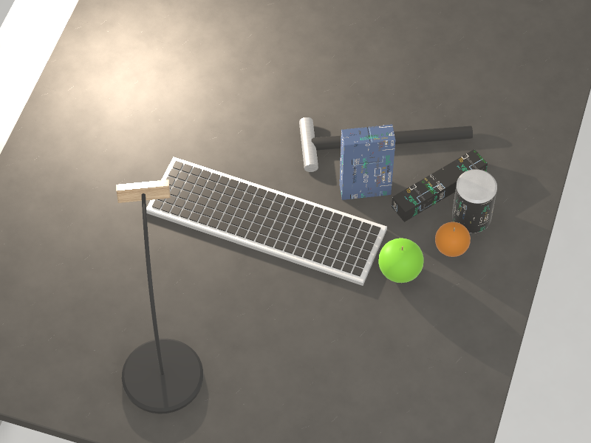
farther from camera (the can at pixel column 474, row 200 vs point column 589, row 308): Point column 589, row 308.
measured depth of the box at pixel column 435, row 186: 2.91 m.
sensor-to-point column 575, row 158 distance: 3.79 m.
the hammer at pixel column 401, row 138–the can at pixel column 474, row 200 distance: 0.25 m.
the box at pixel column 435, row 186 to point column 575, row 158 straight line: 0.98 m.
